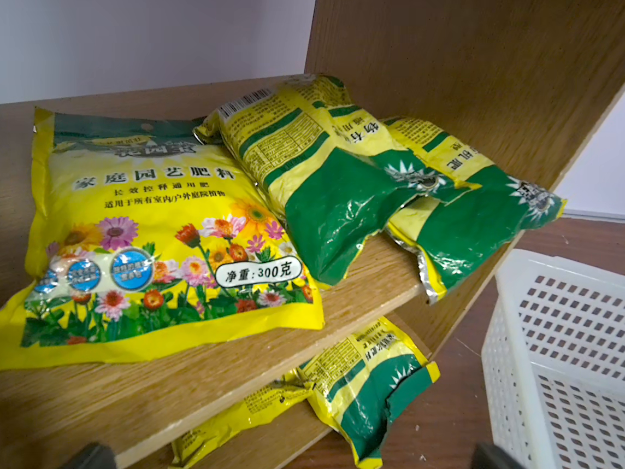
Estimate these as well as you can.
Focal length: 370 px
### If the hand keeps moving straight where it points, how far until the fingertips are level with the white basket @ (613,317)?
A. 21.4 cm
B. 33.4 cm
A. 21.4 cm

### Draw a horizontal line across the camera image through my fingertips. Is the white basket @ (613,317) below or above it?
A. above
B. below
A. above

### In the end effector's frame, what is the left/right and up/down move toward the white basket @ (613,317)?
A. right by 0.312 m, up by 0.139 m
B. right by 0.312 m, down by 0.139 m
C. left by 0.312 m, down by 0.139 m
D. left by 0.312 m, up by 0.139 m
B. right by 0.312 m, down by 0.139 m

